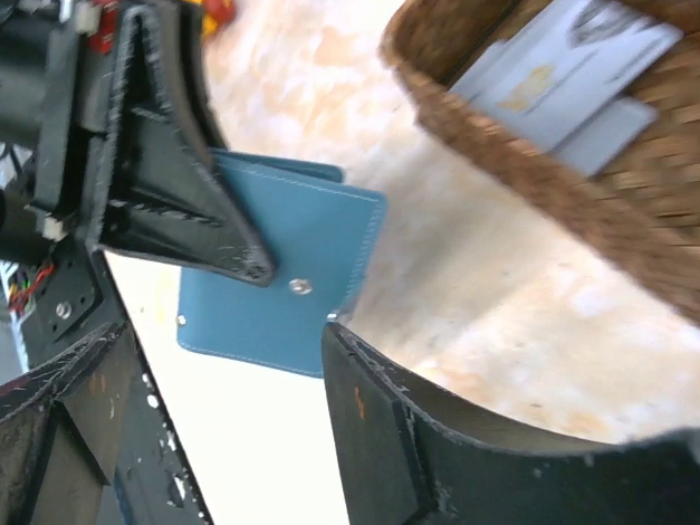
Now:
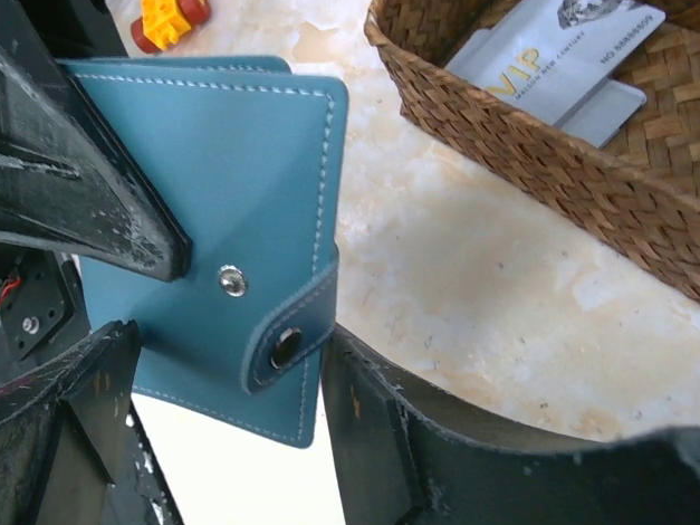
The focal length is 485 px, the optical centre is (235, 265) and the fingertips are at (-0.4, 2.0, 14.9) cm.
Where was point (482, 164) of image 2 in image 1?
[491, 176]
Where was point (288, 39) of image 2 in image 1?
[310, 42]
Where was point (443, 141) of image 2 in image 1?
[454, 152]
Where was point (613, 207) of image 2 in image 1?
[608, 229]
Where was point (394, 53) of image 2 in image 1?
[407, 76]
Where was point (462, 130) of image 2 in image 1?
[470, 147]
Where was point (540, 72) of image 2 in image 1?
[551, 88]
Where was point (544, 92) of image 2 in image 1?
[553, 108]
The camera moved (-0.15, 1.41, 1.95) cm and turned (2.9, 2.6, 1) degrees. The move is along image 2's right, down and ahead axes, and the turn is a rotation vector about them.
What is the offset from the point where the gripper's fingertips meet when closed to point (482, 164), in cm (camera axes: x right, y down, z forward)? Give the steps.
Match in image 1: (491, 176)
Lens distortion: small
Without the rotation = (491, 176) rotated by (-2.9, -2.6, -1) degrees = (460, 199)
Parallax in y = 199 - 164 = 35 px
Pixels from centre = 199 - 265 = -66 px
Depth = (focal length × move down - pixels from centre × move ahead) / parallax = (485 × 1.41 - (-66) × 1.95) / 35 = (683.85 - (-128.7)) / 35 = 812.55 / 35 = 23.2 cm
Right of the camera = (x - centre x) × depth / focal length = (482 - 235) × 23.2 / 485 = 11.8 cm
Down from the camera = (y - centre y) × depth / focal length = (164 - 265) × 23.2 / 485 = -4.8 cm
From the fingertips = (right, down, depth) - fingertips = (11.8, -4.8, 23.2) - (-0.4, 2.0, 14.9) = (12.2, -6.8, 8.3) cm
Is that point where the fingertips would close? no
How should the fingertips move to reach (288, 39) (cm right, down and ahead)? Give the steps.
Match in image 1: (310, 42)
Lens distortion: small
Without the rotation = (310, 42) rotated by (-2.9, -2.6, -1) degrees = (283, 71)
Parallax in y = 71 - 39 = 32 px
Pixels from centre = 71 - 265 = -194 px
Depth = (focal length × move down - pixels from centre × move ahead) / parallax = (485 × 1.41 - (-194) × 1.95) / 32 = (683.85 - (-378.3)) / 32 = 1062.15 / 32 = 33.2 cm
Right of the camera ≈ 3.6 cm
Down from the camera ≈ -15.6 cm
From the fingertips = (right, down, depth) - fingertips = (3.6, -15.6, 33.2) - (-0.4, 2.0, 14.9) = (4.0, -17.6, 18.3) cm
Is that point where the fingertips would close? no
